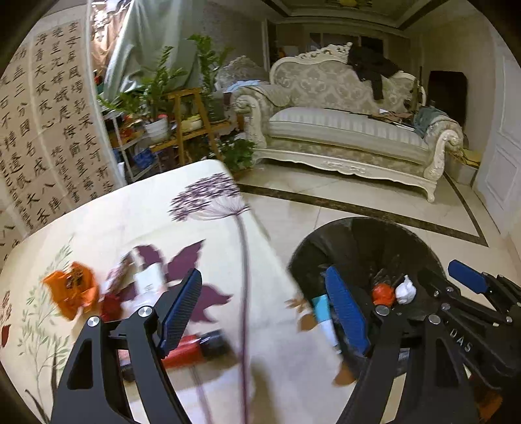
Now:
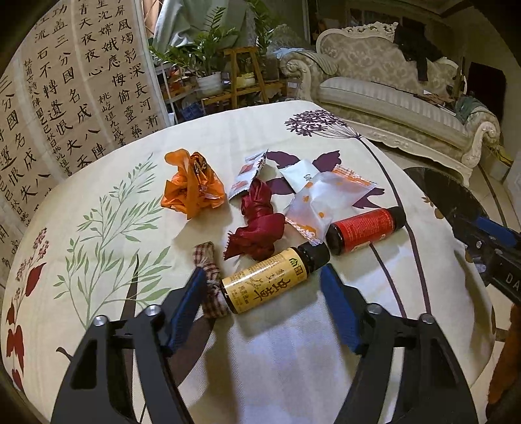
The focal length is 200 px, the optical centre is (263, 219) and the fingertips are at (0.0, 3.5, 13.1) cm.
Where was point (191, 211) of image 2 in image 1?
[69, 316]
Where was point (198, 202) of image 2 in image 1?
[72, 309]
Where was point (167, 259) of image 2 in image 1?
[68, 345]
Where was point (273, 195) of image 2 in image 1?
[127, 301]
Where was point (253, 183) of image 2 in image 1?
[106, 295]
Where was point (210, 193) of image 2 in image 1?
[83, 300]
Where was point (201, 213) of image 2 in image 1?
[85, 311]
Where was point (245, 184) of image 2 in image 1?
[104, 294]
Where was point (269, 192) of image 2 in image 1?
[117, 301]
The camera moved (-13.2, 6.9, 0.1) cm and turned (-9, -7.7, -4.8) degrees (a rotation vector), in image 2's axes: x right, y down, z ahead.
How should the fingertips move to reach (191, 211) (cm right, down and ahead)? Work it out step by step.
In image 1: (69, 316)
Lens distortion: too large to triangulate
Depth ~ 14.6 cm
Right of the camera ~ -5.5 cm
Down from the camera ~ -0.6 cm
From the fingertips = (right, down, depth) - fingertips = (-5.5, -0.6, 14.6) - (0.0, 3.5, 13.1) = (-5.5, -4.1, 1.5) cm
Would closing now pinch that exact spot? no
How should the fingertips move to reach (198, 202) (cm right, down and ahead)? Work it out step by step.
In image 1: (72, 309)
Lens distortion: too large to triangulate
Depth ~ 14.7 cm
Right of the camera ~ -5.0 cm
Down from the camera ~ -1.3 cm
From the fingertips = (right, down, depth) - fingertips = (-5.0, -1.3, 14.7) - (0.0, 3.5, 13.1) = (-5.0, -4.8, 1.6) cm
Would closing now pinch that exact spot? no
